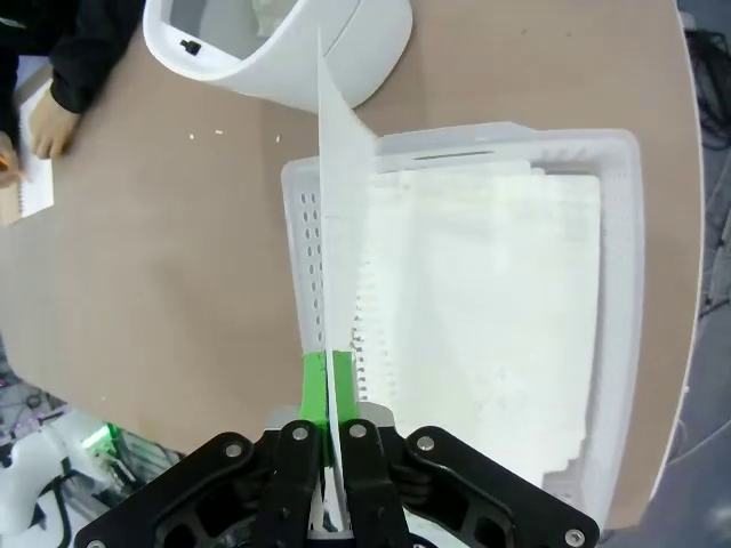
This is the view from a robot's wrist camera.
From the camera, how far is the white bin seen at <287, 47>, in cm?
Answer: Its depth is about 18.1 centimeters.
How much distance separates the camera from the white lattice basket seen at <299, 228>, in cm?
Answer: About 29.7 centimeters.
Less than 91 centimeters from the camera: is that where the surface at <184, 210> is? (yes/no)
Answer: yes
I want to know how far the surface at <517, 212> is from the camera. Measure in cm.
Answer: The depth is 27.8 centimeters.
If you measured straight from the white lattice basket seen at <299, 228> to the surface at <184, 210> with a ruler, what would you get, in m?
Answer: Estimated: 0.169 meters.
